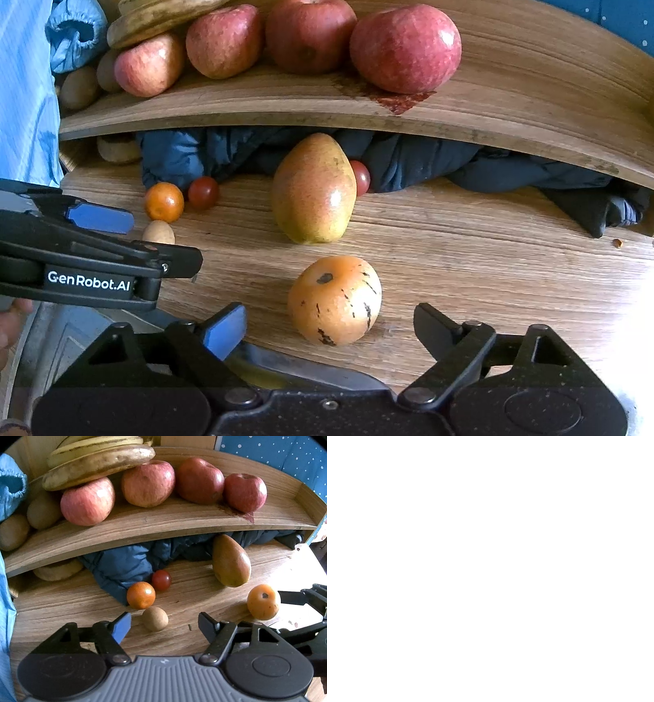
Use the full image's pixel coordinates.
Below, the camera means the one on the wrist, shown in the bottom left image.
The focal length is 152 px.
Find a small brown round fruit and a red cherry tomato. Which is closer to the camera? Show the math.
Small brown round fruit: pixel (155, 619), depth ~ 15.9 cm
Red cherry tomato: pixel (161, 579), depth ~ 18.6 cm
Comparison: 15.9 < 18.6
Closer to the camera: small brown round fruit
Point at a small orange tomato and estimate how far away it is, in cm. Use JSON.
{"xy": [141, 595], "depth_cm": 16.5}
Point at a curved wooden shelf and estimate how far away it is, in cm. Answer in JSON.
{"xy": [163, 528], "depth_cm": 16.3}
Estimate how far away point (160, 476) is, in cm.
13.8
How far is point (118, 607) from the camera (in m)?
0.183
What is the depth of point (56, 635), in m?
0.068
